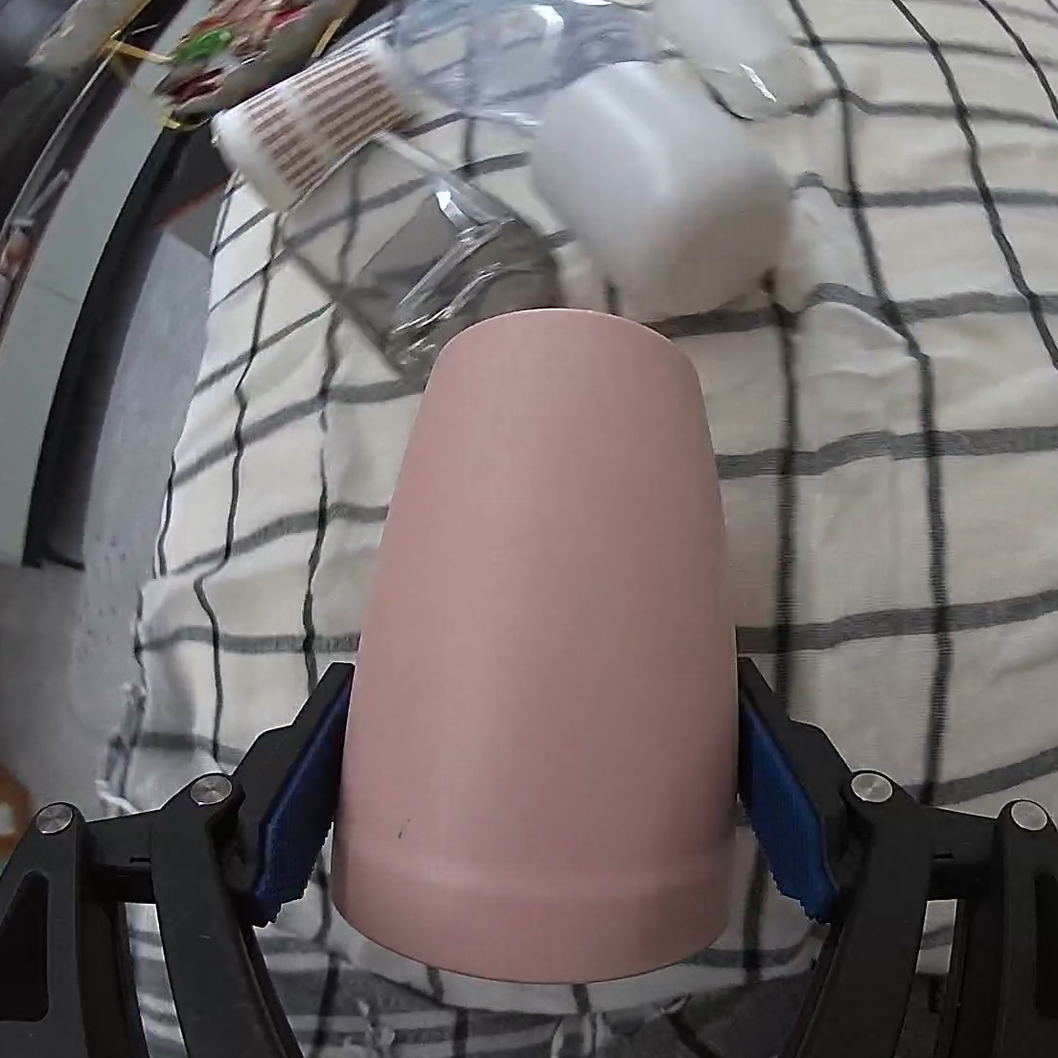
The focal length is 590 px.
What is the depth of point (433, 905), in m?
0.074
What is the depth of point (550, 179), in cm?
16.2
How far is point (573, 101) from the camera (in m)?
0.145
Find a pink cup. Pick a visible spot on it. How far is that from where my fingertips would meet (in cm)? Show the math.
Where the fingertips would meet: pixel (545, 680), depth ~ 12.9 cm
Pink cup: pixel (543, 734), depth ~ 8.1 cm
Forward = object depth - fingertip depth = 8.1 - 12.9 = -4.8 cm
Right of the fingertips ~ -0.1 cm
Down from the fingertips ~ -0.6 cm
Straight-line distance = sqrt(forward**2 + right**2 + down**2) = sqrt((-4.8)**2 + (-0.1)**2 + (-0.6)**2) = 4.8 cm
